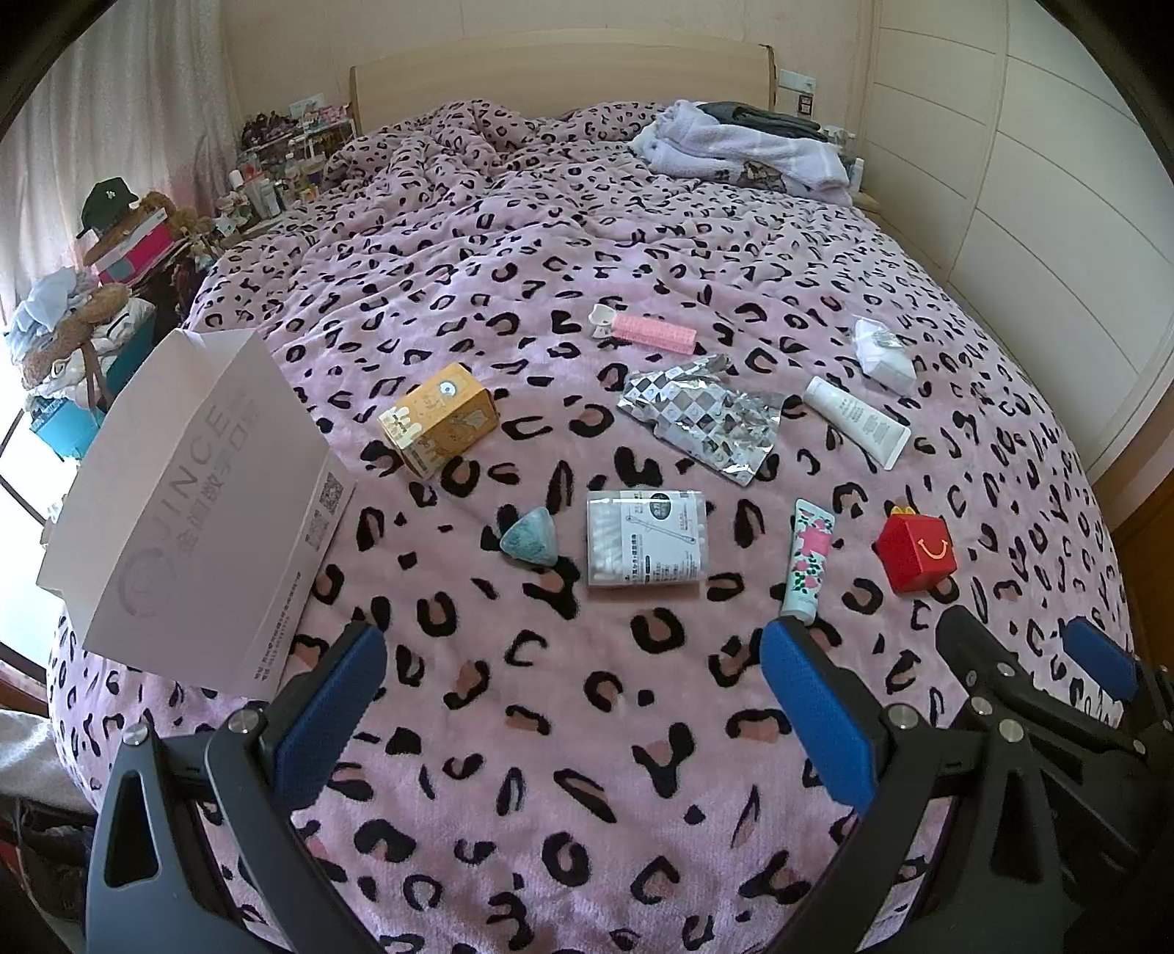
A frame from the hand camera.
[request] If the arm picks up objects in order from the right of the image to the left, which does it grab first, the white tube at (857, 420) or the pink bar at (651, 331)?
[reply] the white tube
[request] If the camera pans right, will the red smiley box at (918, 552) drift toward the middle of the frame?
[reply] yes
[request] Which direction, left or right in the image, do you nudge the white packet at (885, 353) to move it nearer the pink bar at (651, 331)?
[reply] left
